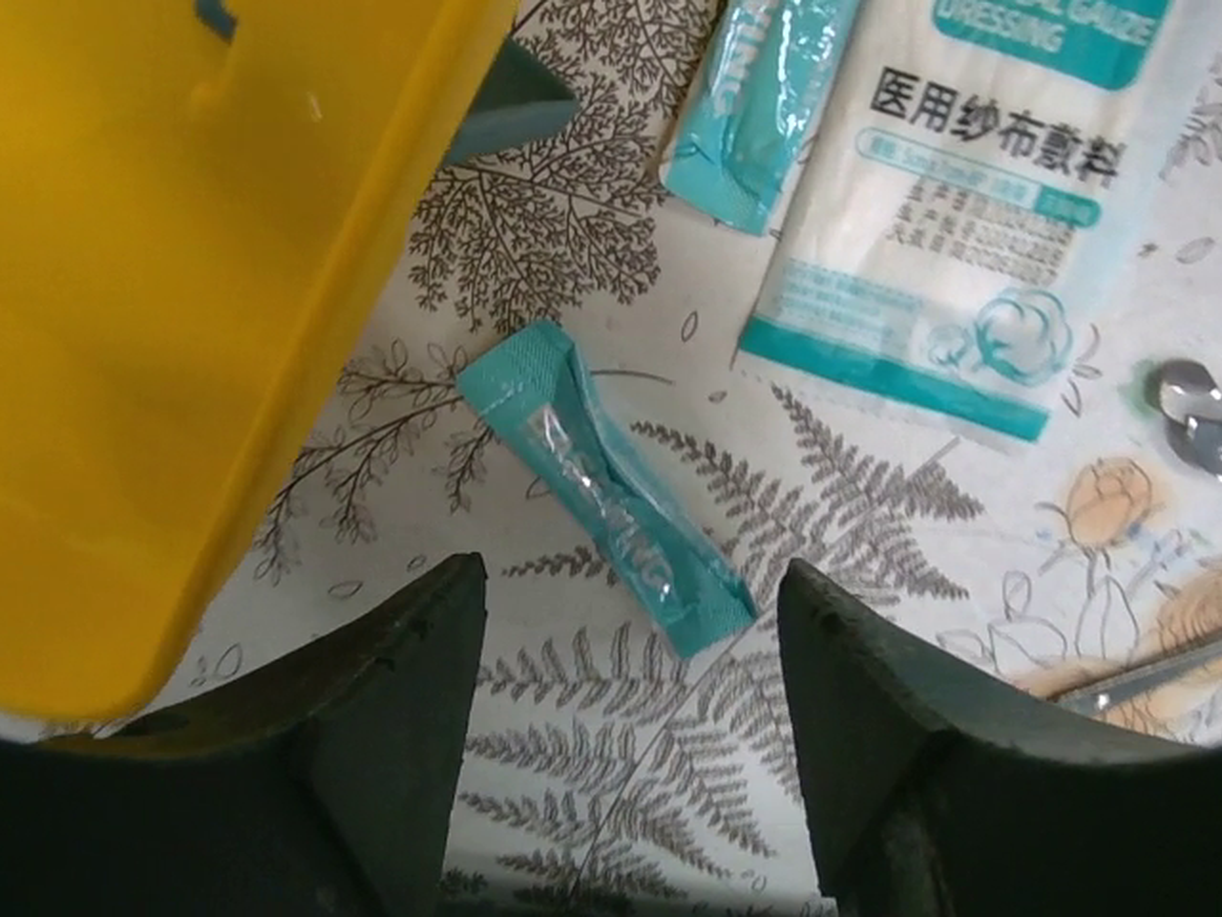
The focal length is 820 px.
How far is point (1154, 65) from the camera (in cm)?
13.5
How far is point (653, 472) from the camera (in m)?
0.165
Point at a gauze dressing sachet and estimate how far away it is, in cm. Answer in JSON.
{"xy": [1007, 106], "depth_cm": 13.7}
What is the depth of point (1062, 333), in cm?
15.0
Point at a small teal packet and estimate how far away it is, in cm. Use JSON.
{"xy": [524, 386], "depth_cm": 15.8}
